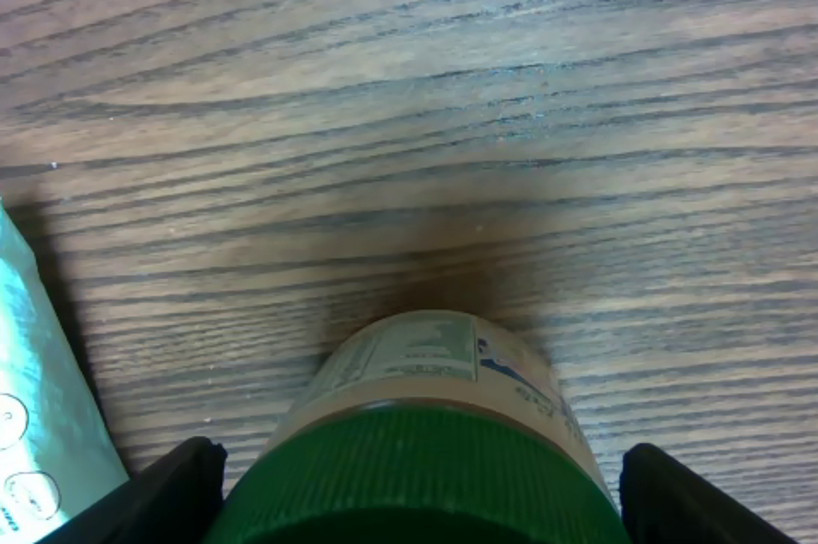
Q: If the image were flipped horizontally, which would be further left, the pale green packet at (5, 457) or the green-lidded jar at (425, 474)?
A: the green-lidded jar
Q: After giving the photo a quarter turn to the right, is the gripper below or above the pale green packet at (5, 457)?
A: below
